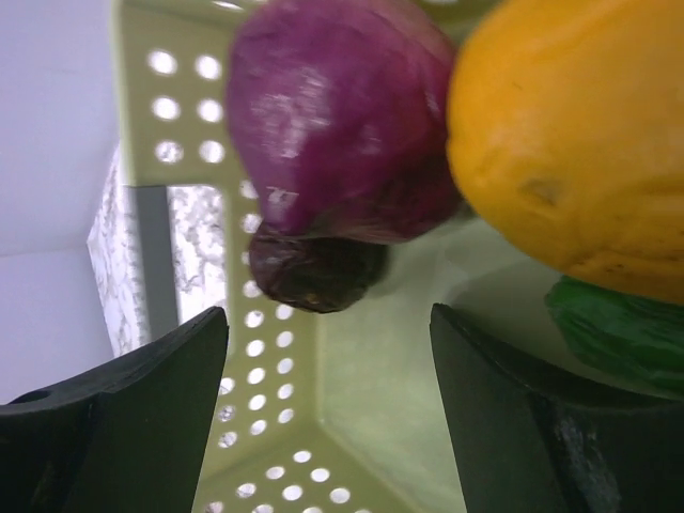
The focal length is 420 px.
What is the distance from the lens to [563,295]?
0.093 m

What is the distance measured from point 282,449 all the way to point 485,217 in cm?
17.8

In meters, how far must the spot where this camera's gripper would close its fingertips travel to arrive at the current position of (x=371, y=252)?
0.029

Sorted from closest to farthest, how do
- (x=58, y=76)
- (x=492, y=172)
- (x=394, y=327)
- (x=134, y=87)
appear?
(x=492, y=172) < (x=134, y=87) < (x=394, y=327) < (x=58, y=76)

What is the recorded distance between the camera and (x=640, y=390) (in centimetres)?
8.5

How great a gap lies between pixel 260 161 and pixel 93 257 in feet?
2.414

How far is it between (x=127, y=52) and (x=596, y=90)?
13.8 cm

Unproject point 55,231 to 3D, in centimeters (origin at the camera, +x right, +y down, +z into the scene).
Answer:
(-47.9, -4.5, 68.6)

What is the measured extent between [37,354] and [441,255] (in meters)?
0.802

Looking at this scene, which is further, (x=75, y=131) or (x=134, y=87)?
(x=75, y=131)

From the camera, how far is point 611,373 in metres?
0.087

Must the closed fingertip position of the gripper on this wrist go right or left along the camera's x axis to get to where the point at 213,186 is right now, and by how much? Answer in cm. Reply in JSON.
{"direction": "left", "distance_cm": 4.6}

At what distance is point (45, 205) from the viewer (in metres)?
0.589

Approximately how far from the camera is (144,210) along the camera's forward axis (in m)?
0.151

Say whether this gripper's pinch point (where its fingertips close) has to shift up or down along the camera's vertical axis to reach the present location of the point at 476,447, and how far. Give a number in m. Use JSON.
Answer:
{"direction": "down", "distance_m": 0.024}

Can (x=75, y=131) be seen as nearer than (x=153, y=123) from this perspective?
No

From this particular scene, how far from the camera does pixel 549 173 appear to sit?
0.061m

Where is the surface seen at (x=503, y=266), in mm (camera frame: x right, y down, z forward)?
(50, 2, 131)

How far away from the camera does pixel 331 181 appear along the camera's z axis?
0.323 ft

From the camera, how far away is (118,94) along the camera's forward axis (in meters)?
0.140

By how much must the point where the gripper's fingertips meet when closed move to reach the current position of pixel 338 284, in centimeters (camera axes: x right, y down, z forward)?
(0.4, -1.0, 0.6)

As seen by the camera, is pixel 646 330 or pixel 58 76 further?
pixel 58 76

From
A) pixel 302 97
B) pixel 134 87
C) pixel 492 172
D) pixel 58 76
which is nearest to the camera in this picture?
pixel 492 172

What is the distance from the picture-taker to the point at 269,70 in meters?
0.093

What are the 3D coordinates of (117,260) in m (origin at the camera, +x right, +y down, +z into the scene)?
(-0.316, 0.002, 0.578)

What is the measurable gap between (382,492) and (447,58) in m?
0.178

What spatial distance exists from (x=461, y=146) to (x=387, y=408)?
141mm
